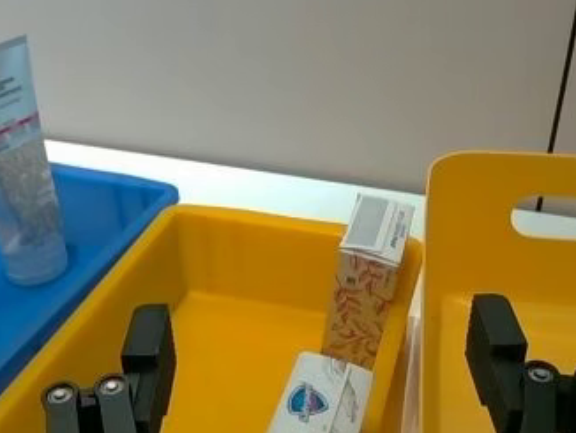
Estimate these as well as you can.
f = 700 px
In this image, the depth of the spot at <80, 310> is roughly 388 mm.
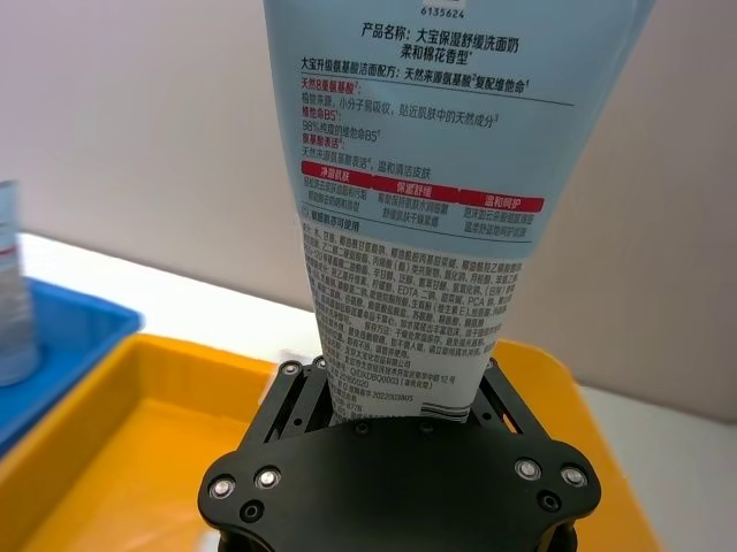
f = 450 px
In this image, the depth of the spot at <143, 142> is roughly 491 mm.
